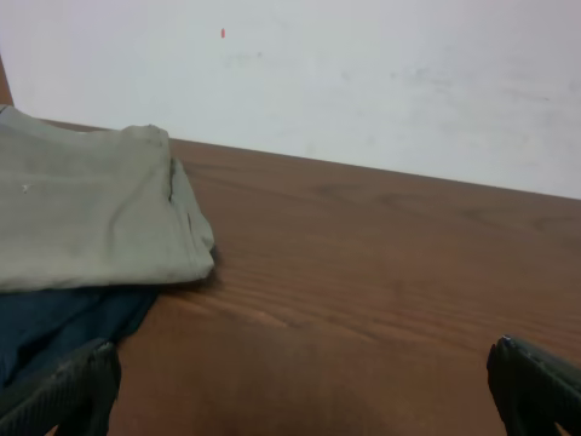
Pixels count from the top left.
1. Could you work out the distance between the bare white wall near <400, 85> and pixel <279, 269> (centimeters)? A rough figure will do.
33 cm
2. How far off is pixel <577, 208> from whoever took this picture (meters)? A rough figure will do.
0.56 m
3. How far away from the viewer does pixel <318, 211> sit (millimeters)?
484 mm
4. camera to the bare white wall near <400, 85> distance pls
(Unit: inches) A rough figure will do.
21 in
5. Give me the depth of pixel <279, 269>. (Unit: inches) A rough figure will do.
15 in
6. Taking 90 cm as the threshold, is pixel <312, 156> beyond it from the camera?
No
